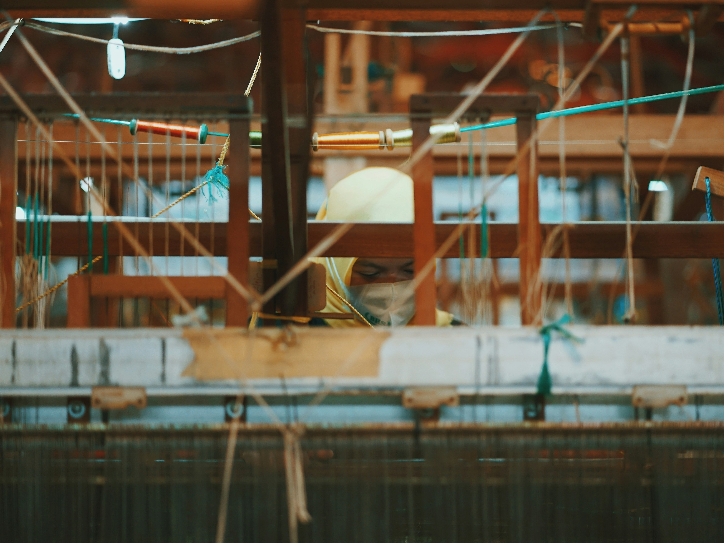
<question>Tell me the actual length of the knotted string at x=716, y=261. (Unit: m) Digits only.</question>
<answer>0.3</answer>
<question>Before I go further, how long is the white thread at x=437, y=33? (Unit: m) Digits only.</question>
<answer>0.6</answer>
